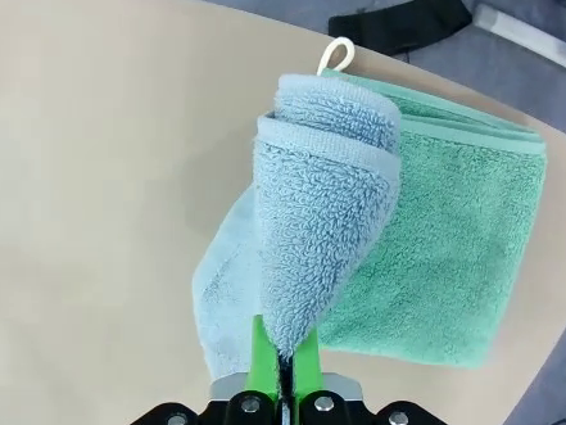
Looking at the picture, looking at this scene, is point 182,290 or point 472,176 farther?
point 182,290

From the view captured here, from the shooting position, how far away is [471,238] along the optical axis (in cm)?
28.7

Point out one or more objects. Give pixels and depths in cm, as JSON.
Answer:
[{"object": "blue-grey towel", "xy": [306, 222], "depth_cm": 12.6}, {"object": "mint green towel", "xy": [447, 261], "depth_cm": 29.5}]

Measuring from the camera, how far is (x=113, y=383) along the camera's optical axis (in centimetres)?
41.6

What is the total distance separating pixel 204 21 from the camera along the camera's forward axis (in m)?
0.312

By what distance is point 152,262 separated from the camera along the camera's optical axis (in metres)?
0.370

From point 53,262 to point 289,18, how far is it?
3.130ft

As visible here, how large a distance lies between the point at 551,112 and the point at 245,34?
3.502ft

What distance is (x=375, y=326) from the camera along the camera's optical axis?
31.2 cm

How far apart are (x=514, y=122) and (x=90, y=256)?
354 mm

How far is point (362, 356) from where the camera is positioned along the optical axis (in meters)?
0.354

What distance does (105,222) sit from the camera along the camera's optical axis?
0.370 m

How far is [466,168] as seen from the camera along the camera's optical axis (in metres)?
0.275

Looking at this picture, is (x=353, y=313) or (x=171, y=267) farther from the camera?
(x=171, y=267)

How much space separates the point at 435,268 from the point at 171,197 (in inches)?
7.95

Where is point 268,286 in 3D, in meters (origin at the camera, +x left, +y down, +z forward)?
(0.004, 0.021, 0.130)

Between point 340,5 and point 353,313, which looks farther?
point 340,5

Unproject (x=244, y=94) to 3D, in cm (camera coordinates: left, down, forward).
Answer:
(2.7, -8.4, 32.0)
